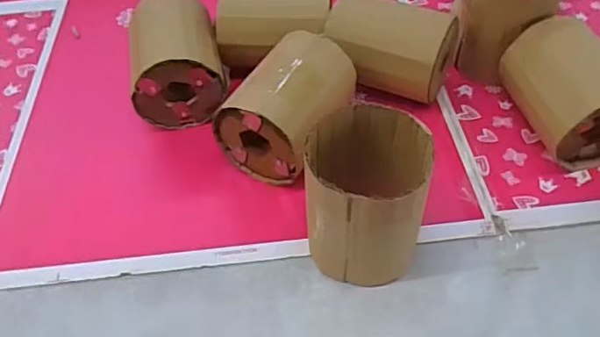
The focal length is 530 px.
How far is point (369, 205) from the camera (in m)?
0.35
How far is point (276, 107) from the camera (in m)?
0.43
